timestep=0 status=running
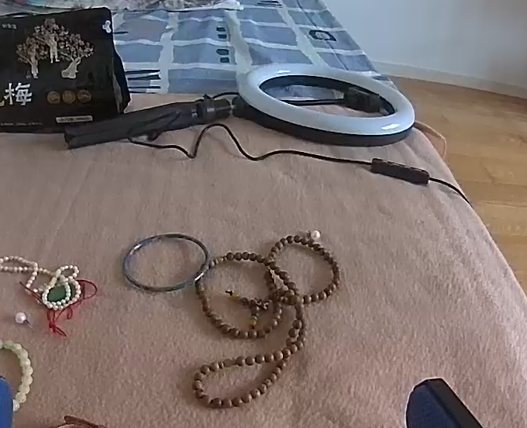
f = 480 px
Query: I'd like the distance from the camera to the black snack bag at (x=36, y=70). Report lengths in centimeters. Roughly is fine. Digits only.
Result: 51
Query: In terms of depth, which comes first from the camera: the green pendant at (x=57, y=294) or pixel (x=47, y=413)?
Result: pixel (x=47, y=413)
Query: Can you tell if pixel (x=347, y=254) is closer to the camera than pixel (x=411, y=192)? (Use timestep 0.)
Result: yes
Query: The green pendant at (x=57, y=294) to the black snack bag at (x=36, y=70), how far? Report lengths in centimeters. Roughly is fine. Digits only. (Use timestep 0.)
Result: 31
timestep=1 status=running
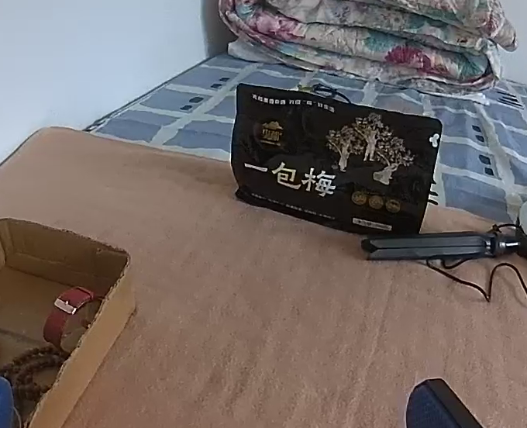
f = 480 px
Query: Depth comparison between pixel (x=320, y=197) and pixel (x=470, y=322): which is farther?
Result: pixel (x=320, y=197)
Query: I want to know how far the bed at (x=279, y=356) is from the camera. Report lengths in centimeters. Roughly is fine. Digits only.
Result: 39
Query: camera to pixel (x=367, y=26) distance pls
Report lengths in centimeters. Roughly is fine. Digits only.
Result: 109
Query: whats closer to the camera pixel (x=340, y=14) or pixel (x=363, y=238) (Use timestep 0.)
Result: pixel (x=363, y=238)
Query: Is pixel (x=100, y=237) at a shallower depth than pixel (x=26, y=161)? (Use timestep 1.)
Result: yes
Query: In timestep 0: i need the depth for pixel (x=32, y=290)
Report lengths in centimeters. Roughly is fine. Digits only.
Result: 34
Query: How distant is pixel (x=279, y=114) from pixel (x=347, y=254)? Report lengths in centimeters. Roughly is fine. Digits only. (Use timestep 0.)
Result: 23
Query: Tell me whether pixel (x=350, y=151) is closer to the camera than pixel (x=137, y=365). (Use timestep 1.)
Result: no
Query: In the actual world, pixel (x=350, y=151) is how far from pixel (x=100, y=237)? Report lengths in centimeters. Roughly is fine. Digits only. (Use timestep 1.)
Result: 29
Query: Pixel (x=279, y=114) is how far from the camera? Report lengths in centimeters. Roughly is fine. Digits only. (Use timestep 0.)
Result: 58
